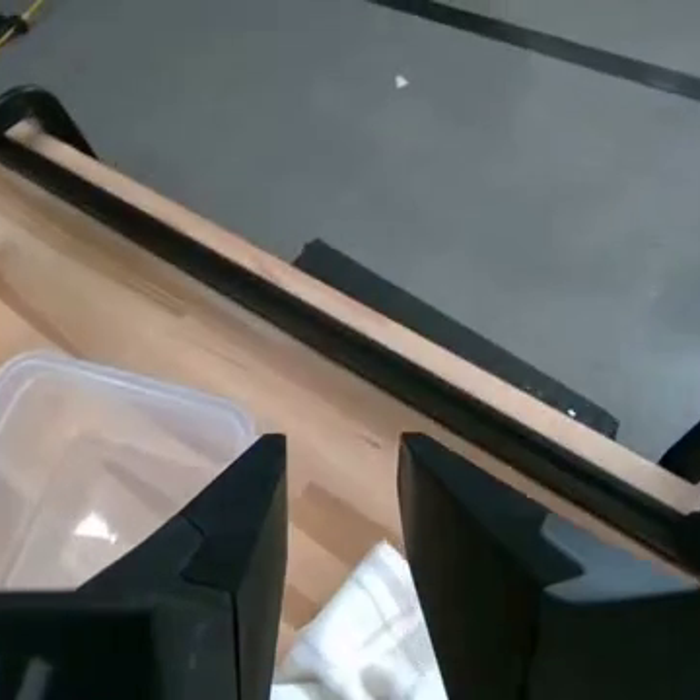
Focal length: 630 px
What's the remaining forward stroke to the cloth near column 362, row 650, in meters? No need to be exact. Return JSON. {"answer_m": 0.14}
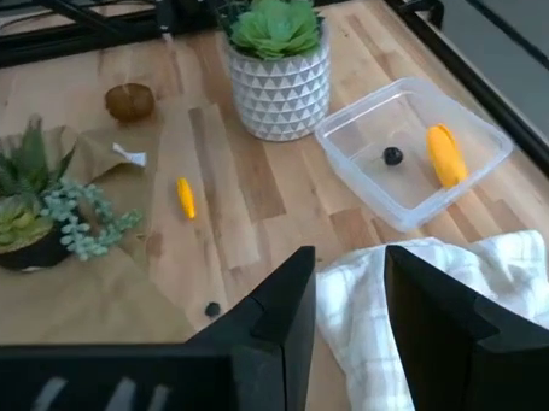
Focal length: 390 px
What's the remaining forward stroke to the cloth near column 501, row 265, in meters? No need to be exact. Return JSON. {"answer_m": 0.23}
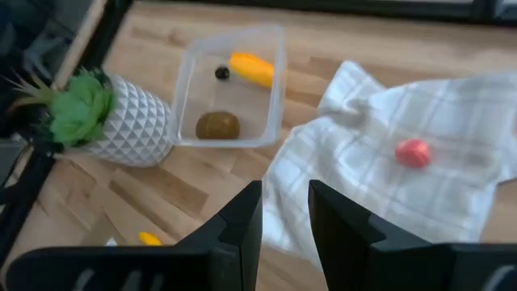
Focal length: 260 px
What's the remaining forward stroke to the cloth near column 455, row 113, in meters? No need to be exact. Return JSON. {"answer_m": 0.16}
